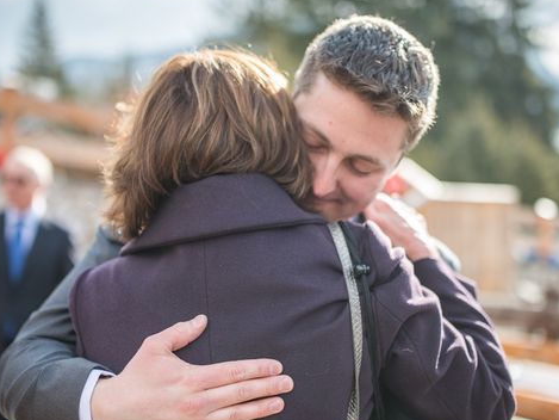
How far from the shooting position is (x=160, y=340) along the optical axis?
4.35 feet

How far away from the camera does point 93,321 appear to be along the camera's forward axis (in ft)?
4.84

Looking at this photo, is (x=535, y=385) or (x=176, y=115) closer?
(x=176, y=115)

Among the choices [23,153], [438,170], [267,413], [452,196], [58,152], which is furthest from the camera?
[438,170]

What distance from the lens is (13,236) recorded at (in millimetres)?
5124

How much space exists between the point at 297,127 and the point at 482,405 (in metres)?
0.74

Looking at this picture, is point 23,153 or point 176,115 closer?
point 176,115

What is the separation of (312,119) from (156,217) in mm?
502

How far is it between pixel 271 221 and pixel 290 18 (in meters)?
24.7

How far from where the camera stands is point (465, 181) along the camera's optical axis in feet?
75.3

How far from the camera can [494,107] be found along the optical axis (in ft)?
92.6

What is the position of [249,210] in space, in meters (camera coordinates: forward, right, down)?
(1.37, -0.06, 0.00)

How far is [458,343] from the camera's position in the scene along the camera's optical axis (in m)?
1.42

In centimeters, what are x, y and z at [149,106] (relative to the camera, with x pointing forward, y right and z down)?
(150, -28, -22)

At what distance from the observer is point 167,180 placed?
1481mm

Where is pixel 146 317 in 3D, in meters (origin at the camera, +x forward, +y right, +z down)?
(1.40, -0.27, 0.22)

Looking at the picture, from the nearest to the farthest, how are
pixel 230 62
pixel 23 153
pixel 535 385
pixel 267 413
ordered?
pixel 267 413
pixel 230 62
pixel 535 385
pixel 23 153

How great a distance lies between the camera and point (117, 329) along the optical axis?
57.0 inches

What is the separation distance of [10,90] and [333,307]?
515 inches

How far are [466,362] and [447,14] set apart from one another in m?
26.3

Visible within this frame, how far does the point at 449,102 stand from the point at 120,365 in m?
25.3

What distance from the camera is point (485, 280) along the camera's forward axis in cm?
927
